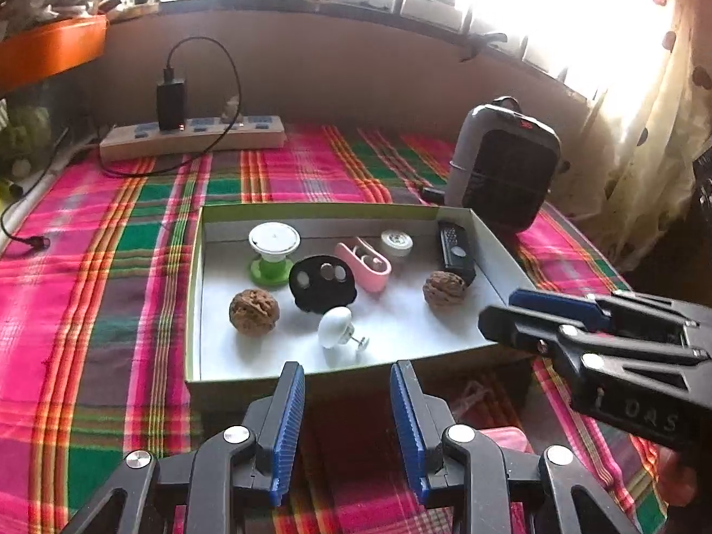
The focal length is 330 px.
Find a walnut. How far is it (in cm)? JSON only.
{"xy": [255, 312], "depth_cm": 18.1}
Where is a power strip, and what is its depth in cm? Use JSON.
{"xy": [255, 131], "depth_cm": 38.4}
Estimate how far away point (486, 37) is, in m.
0.460
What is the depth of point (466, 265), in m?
0.253
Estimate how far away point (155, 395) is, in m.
0.156
